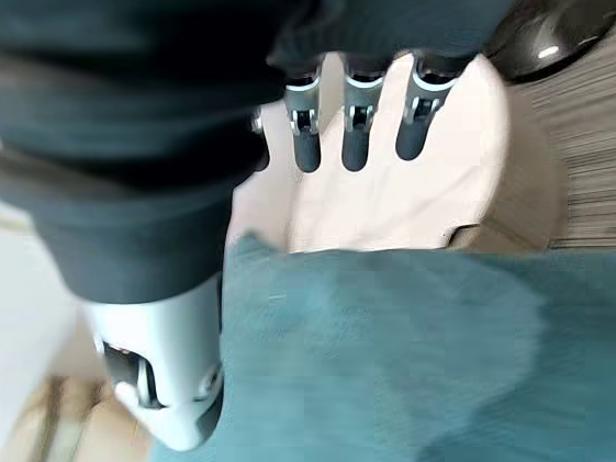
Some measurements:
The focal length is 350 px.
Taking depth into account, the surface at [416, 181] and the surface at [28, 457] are 77.7 centimeters apart.
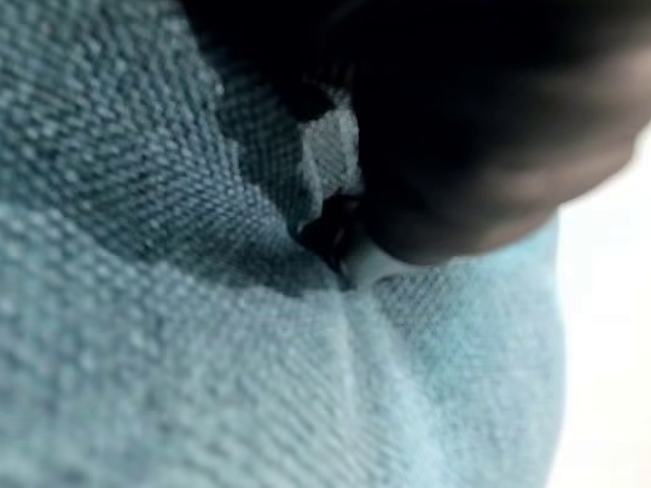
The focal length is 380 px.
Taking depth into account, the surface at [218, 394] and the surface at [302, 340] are 2.4 centimeters apart.
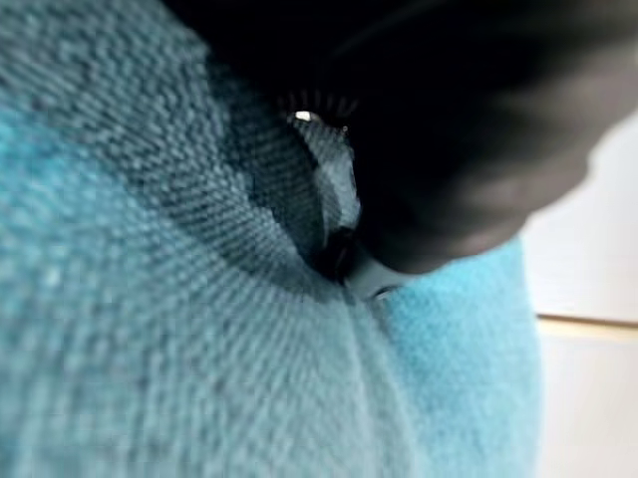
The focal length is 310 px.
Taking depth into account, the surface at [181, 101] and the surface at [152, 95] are 0.6 centimeters apart.
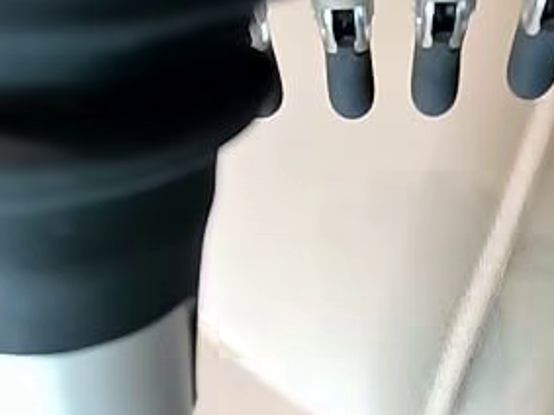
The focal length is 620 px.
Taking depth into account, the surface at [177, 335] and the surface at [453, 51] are 12.9 centimeters apart.
